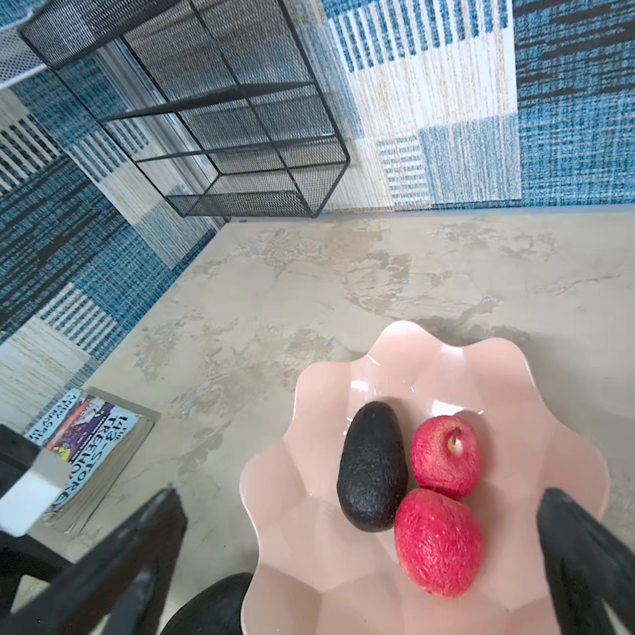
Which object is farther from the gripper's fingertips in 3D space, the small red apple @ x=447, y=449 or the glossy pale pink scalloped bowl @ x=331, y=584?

the glossy pale pink scalloped bowl

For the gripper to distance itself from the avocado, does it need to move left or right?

left

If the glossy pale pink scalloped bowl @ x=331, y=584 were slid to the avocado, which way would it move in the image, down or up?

up

